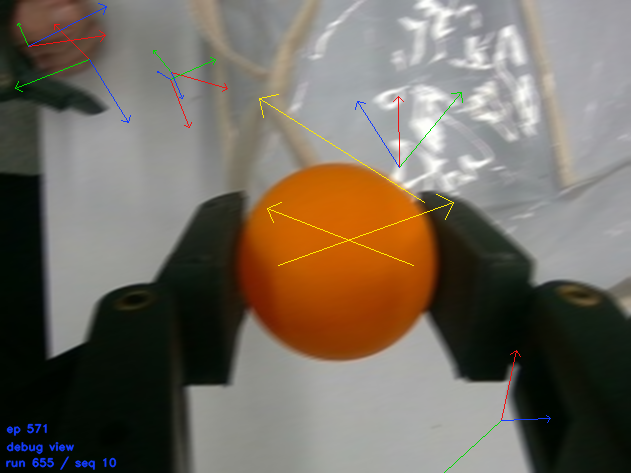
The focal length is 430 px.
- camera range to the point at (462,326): 8.4 centimeters
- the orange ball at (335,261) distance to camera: 8.5 centimeters
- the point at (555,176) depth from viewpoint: 31.9 centimeters
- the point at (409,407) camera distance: 31.3 centimeters
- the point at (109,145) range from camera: 34.0 centimeters
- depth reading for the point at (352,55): 33.9 centimeters
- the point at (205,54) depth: 34.1 centimeters
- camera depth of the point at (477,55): 33.1 centimeters
